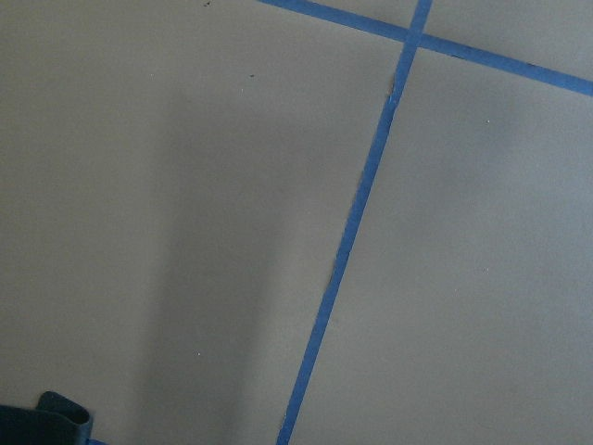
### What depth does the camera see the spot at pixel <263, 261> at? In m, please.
0.348 m.

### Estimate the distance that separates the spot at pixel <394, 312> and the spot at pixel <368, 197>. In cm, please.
9.6 cm.

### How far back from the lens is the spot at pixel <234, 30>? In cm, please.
33.4 cm.

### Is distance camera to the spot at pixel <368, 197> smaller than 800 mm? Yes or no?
Yes.

